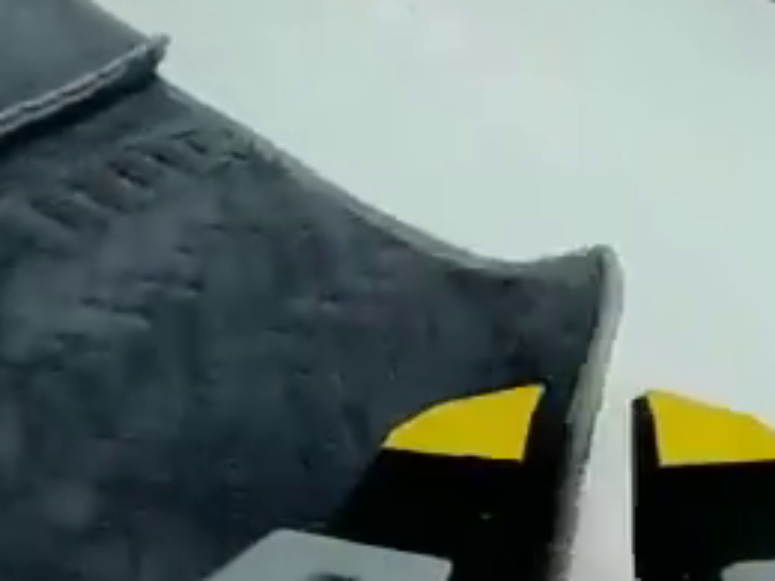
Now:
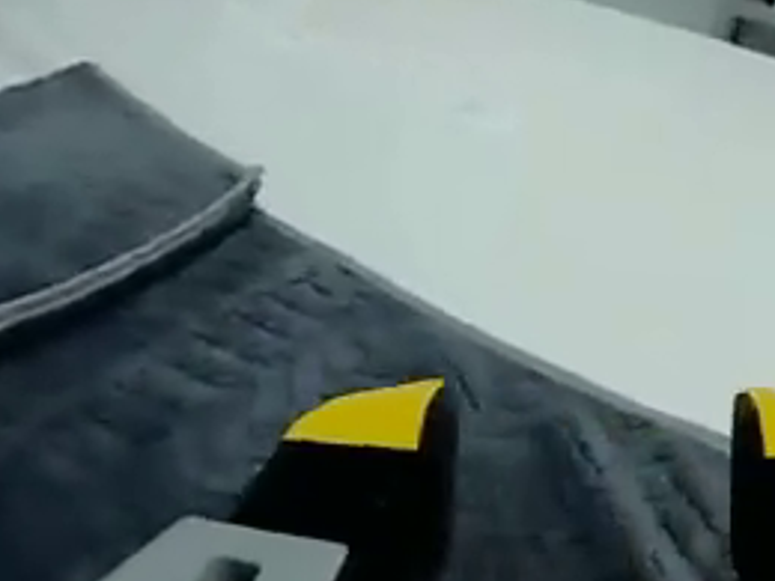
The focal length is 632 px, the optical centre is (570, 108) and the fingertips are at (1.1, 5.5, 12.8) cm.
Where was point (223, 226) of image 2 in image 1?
[118, 87]
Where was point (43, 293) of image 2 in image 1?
out of view
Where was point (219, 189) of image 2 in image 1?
[121, 53]
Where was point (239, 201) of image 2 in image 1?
[138, 64]
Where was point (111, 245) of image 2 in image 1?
[10, 101]
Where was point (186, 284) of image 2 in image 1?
[73, 140]
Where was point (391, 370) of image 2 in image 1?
[252, 227]
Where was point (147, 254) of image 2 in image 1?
[39, 108]
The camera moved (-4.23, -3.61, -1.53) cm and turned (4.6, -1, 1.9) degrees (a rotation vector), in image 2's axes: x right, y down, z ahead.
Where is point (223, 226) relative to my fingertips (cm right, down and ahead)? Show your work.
Same point in image 1: (118, 87)
Lens distortion: too large to triangulate
Estimated depth: about 24.4 cm
Right of the camera: about -15.3 cm
Down from the camera: about 5.2 cm
Offset = (right, down, depth) - fingertips = (-15.3, 5.2, 24.4) - (1.1, 5.5, 12.8) = (-16.4, -0.3, 11.6) cm
Between the fingers? no
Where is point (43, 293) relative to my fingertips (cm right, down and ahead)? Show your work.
Same point in image 1: out of view, so can't triangulate
Estimated depth: about 16.0 cm
Right of the camera: about -19.0 cm
Down from the camera: about 6.7 cm
Offset = (right, down, depth) - fingertips = (-19.0, 6.7, 16.0) - (1.1, 5.5, 12.8) = (-20.1, 1.2, 3.2) cm
Between the fingers? no
